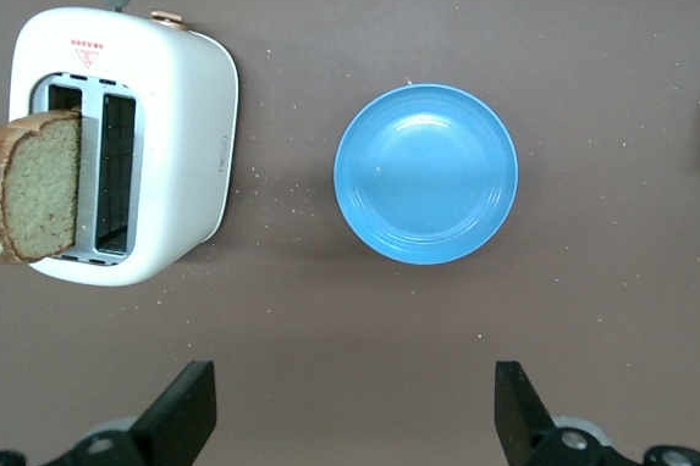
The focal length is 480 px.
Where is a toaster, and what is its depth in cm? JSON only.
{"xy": [153, 83], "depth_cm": 35.7}
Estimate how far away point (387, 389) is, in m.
0.587
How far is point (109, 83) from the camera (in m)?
0.363
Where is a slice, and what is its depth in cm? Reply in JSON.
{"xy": [36, 150], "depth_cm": 32.3}
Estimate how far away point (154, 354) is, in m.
0.574
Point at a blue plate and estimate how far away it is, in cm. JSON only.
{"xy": [426, 162], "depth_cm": 52.5}
